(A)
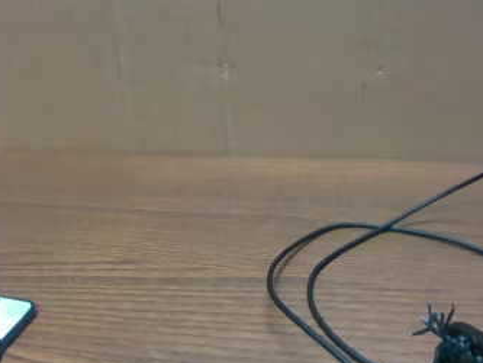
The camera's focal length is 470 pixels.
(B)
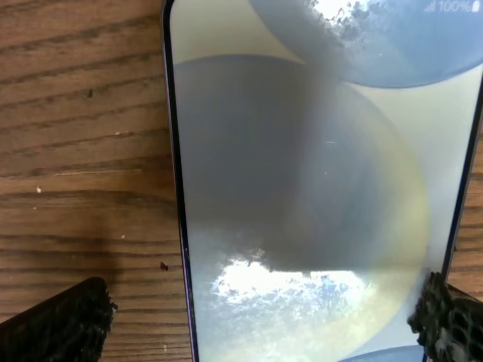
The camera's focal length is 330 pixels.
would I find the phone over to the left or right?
right
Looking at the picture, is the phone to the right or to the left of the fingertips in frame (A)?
left
